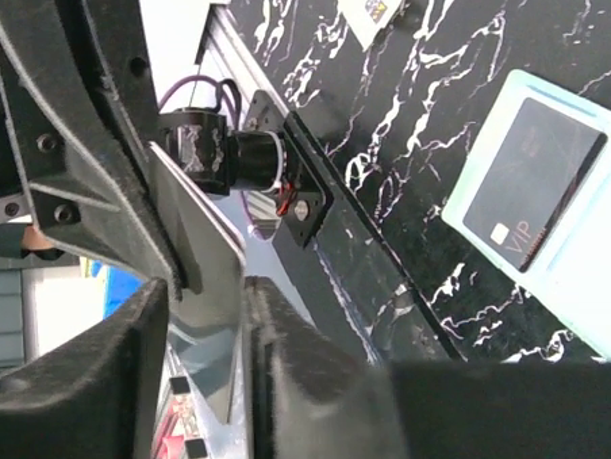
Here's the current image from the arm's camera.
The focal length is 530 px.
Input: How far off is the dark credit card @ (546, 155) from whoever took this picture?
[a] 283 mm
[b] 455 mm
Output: a
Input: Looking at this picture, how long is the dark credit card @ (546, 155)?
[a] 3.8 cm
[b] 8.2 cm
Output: b
